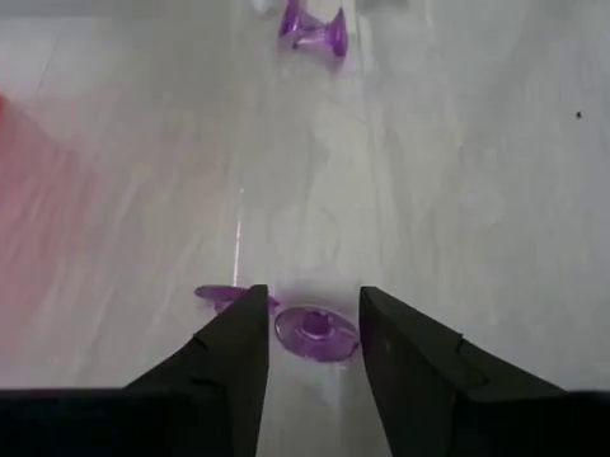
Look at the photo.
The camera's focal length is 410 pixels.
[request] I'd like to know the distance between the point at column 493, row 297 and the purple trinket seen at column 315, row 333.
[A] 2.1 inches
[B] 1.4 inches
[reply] [A]
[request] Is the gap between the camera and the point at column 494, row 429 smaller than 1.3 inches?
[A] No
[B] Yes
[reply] [A]
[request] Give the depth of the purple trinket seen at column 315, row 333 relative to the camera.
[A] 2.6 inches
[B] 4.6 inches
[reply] [B]
